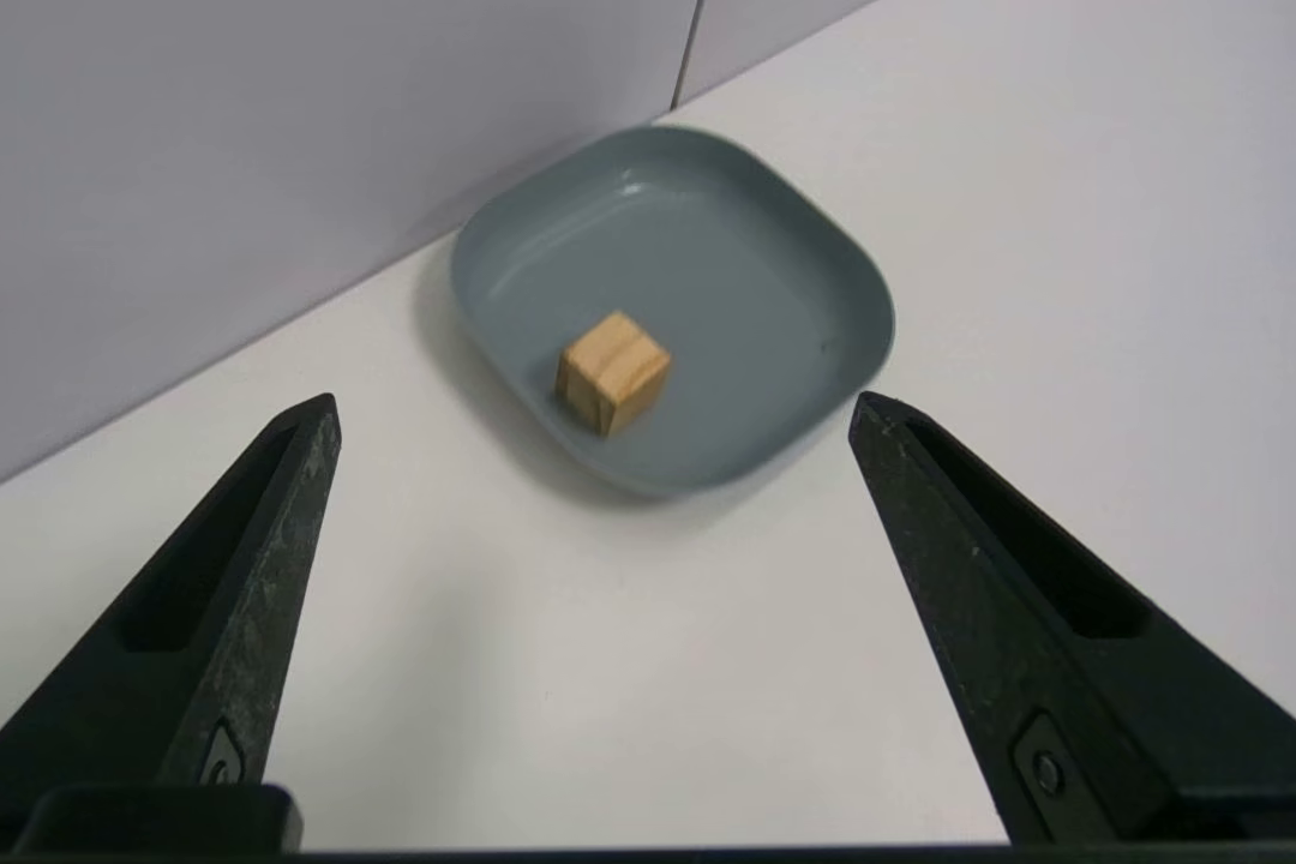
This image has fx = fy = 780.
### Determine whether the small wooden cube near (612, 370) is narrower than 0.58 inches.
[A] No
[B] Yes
A

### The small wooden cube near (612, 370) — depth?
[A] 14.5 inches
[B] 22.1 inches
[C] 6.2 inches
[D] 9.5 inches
D

